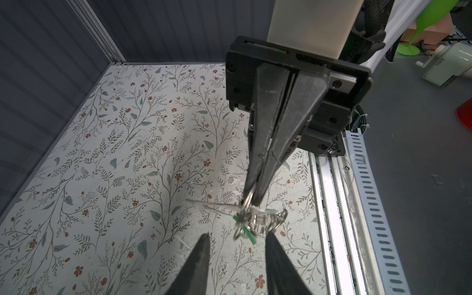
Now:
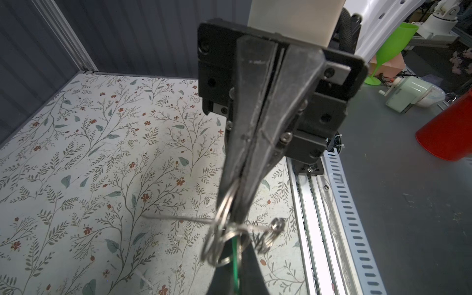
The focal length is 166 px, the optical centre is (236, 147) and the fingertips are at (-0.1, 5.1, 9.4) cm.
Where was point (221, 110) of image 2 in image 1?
[244, 108]
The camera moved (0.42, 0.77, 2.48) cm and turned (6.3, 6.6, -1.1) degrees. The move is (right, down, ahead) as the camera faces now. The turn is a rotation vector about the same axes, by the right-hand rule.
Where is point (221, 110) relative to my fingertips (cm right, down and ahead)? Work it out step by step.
In image 1: (244, 108)
Lens distortion: small, but non-square pixels can throw off triangulation
Estimated depth ≈ 14.3 cm
Right of the camera ≈ -1.3 cm
Down from the camera ≈ -3.0 cm
From the fingertips = (right, down, depth) - fingertips = (-1.3, -3.0, 14.3) - (-0.1, 5.1, 9.4) = (-1.2, -8.1, 4.9) cm
Is that point where the fingertips would close? no
